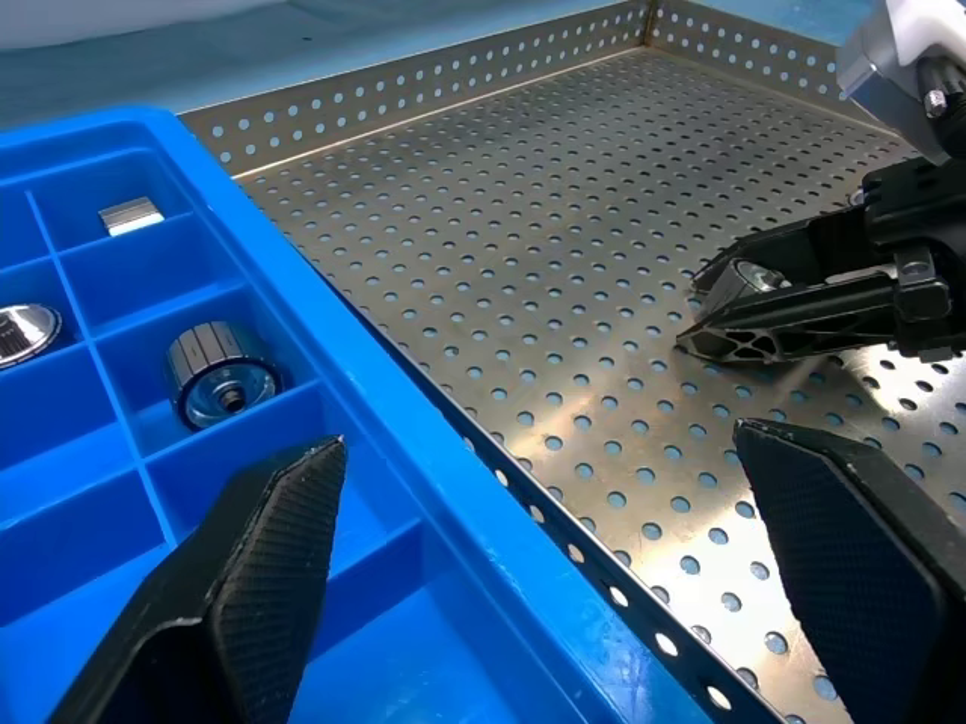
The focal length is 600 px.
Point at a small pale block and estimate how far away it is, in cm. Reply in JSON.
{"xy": [130, 214], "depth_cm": 23.2}
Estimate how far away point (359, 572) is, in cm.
14.3
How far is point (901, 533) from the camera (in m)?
0.06
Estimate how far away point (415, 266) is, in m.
0.29
